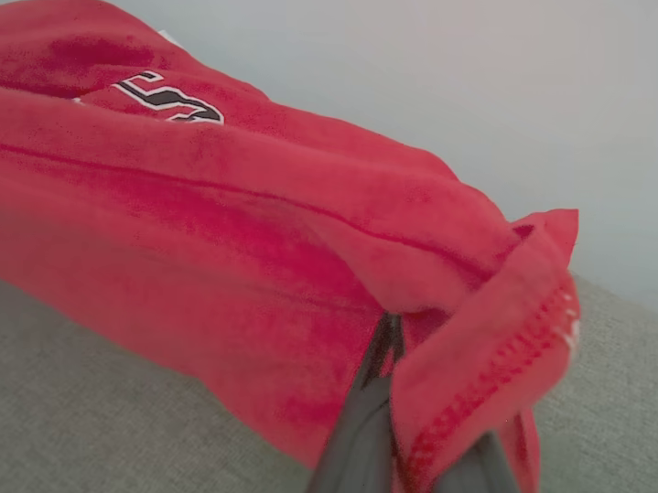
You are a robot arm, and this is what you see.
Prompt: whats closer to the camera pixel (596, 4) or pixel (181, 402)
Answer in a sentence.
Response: Pixel (181, 402) is nearer.

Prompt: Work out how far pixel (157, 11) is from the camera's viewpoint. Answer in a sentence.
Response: It's about 17.3 inches away.

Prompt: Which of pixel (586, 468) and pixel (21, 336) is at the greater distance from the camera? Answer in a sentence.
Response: Pixel (21, 336) is the more distant one.

